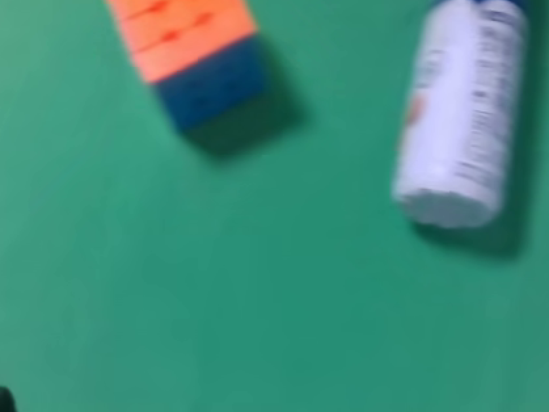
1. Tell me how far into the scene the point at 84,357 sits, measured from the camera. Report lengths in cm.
around 37.8 cm
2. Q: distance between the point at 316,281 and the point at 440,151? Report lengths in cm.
around 8.7 cm
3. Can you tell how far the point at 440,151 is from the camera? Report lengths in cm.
around 34.8 cm
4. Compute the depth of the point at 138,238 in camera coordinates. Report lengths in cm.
around 39.9 cm
